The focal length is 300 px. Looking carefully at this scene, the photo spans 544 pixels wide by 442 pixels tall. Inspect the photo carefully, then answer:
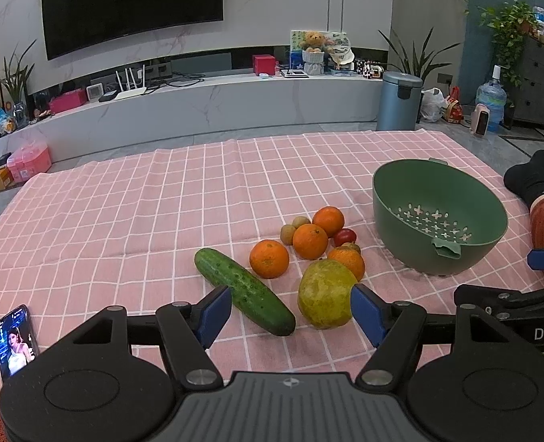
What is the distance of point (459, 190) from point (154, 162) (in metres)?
0.58

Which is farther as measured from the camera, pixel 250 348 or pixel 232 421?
pixel 250 348

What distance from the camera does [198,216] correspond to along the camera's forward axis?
44.3 centimetres

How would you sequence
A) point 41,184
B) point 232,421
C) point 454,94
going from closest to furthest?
point 232,421
point 41,184
point 454,94

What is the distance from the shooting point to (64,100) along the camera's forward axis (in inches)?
61.19

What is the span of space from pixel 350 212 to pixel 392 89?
1.40m

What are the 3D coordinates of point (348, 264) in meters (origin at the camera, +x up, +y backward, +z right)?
(-0.046, -0.308, 0.081)

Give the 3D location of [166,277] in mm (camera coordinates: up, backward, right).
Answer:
(-69, -349, -131)

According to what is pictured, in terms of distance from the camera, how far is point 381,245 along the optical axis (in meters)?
0.38

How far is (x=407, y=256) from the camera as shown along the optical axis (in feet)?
1.05

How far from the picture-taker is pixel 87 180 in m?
0.56

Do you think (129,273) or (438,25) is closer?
(129,273)

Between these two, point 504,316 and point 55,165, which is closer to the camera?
point 504,316

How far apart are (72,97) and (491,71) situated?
11.300 ft

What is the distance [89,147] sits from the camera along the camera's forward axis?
165.5cm

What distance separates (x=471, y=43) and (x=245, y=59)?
6.317ft

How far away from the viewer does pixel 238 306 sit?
293 millimetres

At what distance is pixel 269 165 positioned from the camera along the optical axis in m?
0.56

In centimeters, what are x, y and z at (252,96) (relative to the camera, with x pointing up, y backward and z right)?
(74.3, -167.8, -12.3)

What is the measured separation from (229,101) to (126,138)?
69.5 centimetres

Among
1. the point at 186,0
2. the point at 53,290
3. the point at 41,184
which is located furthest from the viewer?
the point at 186,0

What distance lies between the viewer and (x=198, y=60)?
173.3 cm

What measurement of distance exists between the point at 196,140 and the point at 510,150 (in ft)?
7.36
